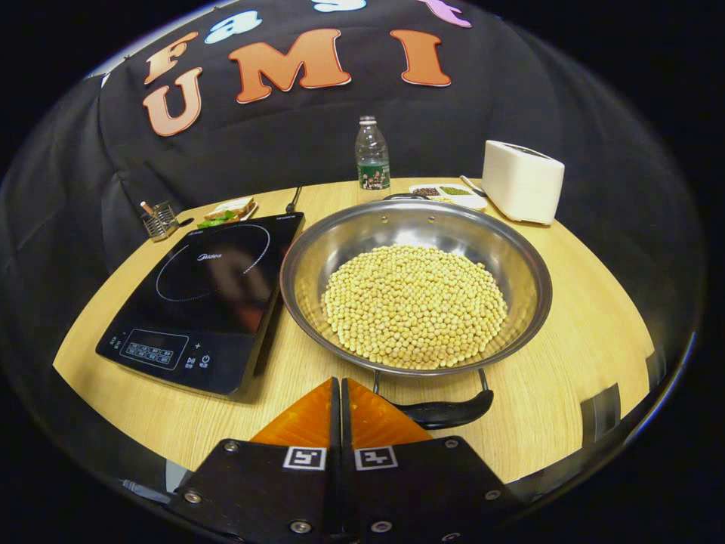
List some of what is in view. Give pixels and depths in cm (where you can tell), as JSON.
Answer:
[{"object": "wooden table", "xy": [578, 355]}, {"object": "induction cooktop", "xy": [207, 291], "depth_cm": 24.4}, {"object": "steel pot", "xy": [415, 291]}]

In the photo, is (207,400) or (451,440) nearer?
(451,440)

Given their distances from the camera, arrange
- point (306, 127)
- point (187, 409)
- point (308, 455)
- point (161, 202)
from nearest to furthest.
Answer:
1. point (308, 455)
2. point (187, 409)
3. point (306, 127)
4. point (161, 202)

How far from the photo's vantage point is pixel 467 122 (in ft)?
2.071

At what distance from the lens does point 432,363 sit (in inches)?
7.58

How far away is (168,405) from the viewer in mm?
157

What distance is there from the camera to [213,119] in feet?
1.797

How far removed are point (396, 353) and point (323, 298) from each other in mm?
105

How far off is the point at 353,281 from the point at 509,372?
0.207 metres

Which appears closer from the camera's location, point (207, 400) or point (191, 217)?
point (207, 400)

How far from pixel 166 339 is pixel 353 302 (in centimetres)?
21.1

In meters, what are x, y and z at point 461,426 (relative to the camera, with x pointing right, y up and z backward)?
(0.087, -0.143, -0.150)

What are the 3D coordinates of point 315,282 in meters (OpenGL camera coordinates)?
(-0.052, -0.013, -0.265)

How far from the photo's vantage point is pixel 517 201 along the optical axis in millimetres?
399

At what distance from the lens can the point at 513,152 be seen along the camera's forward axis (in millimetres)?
349

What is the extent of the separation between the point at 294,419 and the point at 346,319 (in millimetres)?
150

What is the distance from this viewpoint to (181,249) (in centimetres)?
33.8

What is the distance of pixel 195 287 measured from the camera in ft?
0.824
